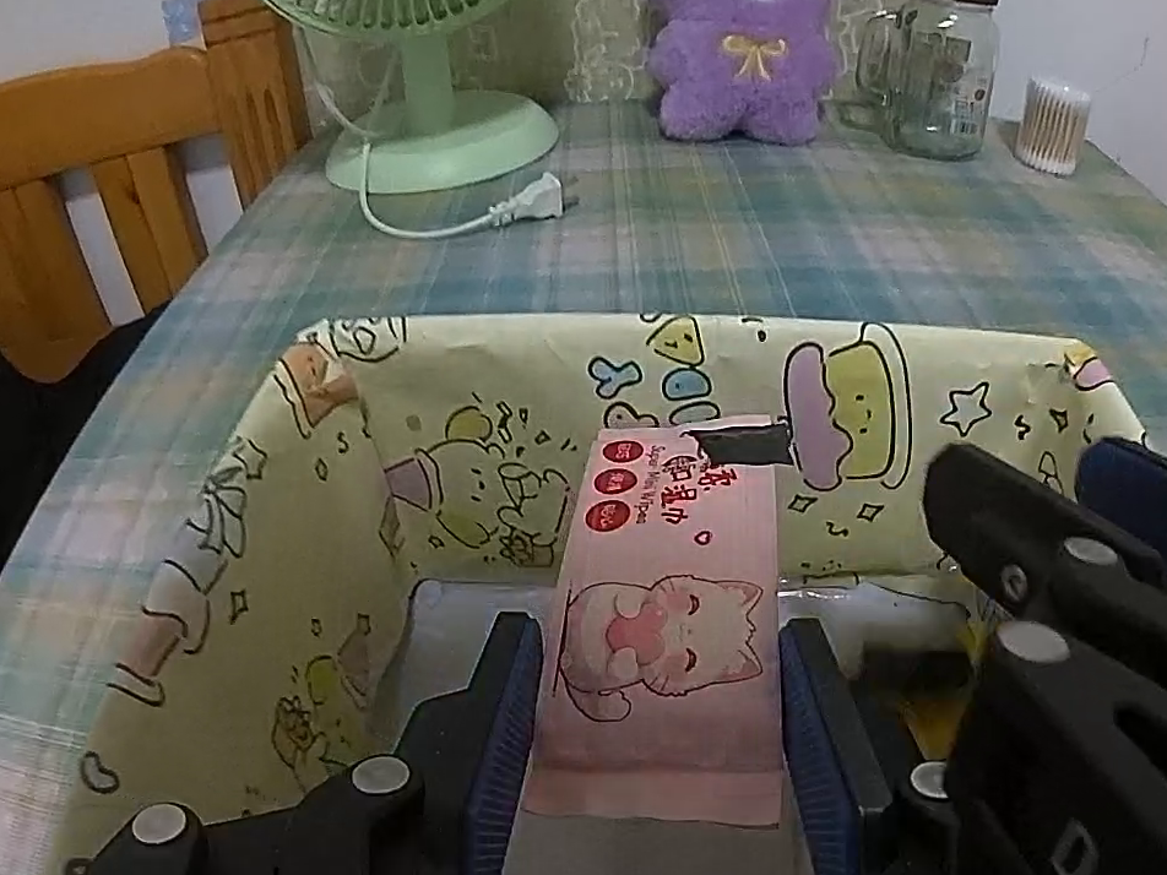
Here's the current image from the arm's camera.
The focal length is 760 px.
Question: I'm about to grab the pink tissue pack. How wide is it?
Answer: Around 0.039 m

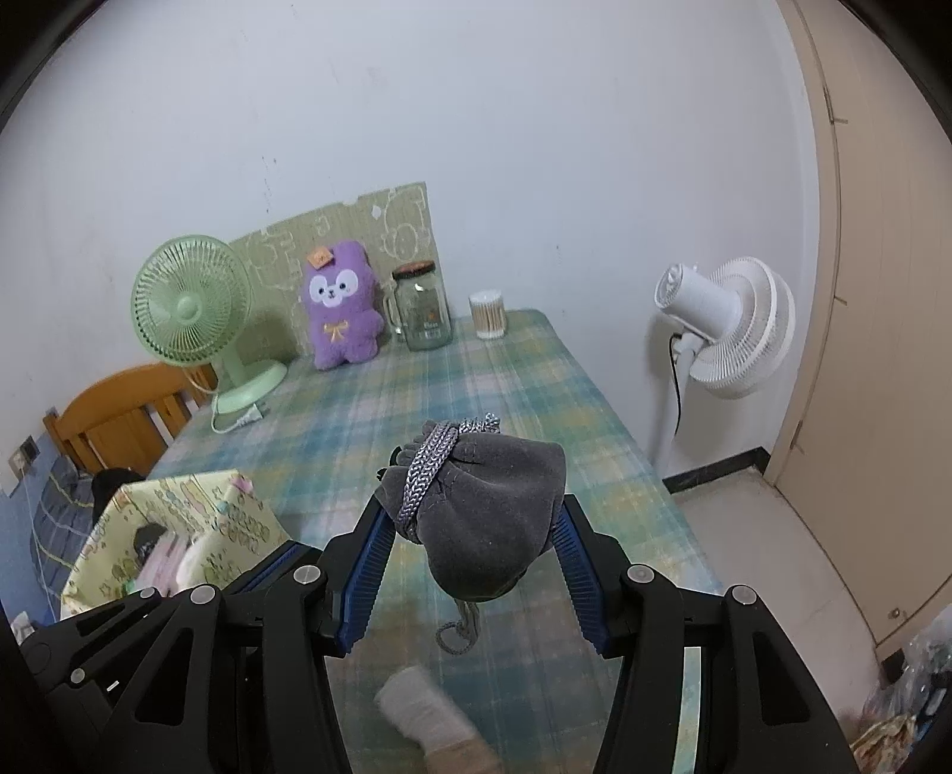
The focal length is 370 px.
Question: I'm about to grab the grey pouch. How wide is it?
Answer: Around 0.037 m

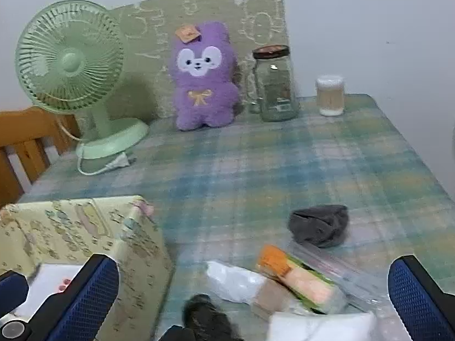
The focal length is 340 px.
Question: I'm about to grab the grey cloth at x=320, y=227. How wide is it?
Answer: Around 0.057 m

